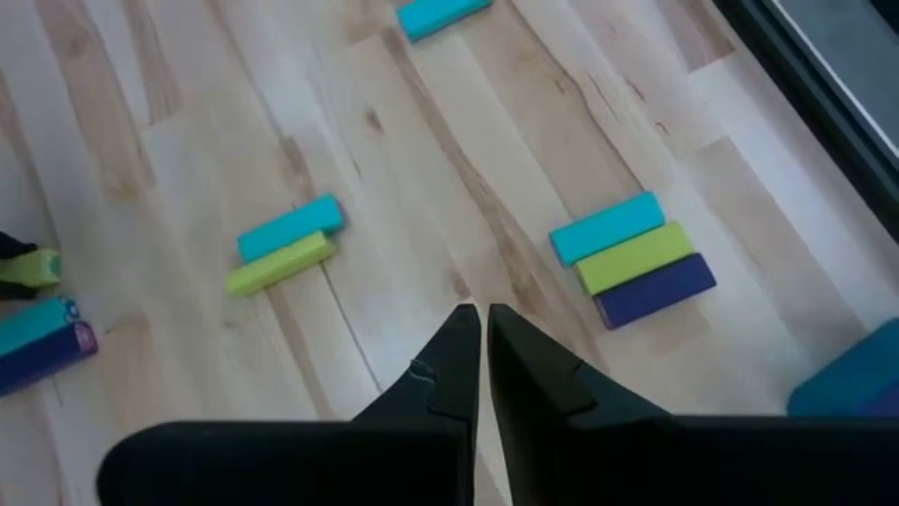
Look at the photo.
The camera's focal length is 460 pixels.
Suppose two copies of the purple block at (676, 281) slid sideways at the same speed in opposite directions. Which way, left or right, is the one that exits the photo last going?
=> left
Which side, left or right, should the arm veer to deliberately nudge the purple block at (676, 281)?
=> right
